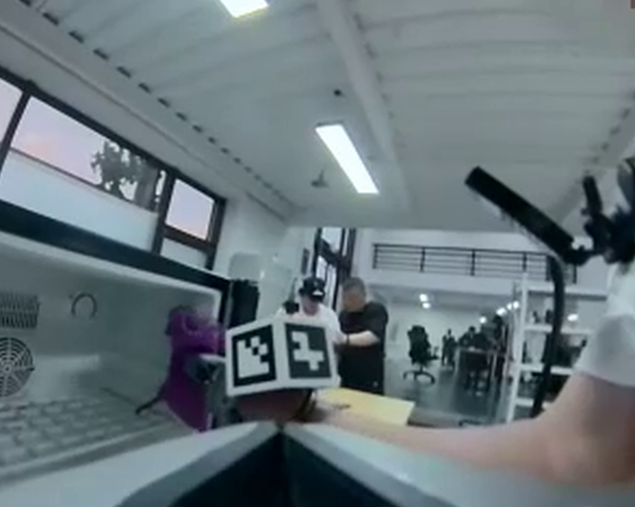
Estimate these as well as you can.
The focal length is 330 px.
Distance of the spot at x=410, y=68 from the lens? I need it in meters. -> The spot at x=410, y=68 sits 1.899 m from the camera.
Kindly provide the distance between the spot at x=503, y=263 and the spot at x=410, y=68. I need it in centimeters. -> Measured point to point, the spot at x=503, y=263 and the spot at x=410, y=68 are 314.5 cm apart.
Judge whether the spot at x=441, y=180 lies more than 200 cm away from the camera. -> Yes
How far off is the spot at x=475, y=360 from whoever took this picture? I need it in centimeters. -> From where the picture was taken, the spot at x=475, y=360 is about 390.3 cm away.
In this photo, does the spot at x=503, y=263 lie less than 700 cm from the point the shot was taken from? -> Yes
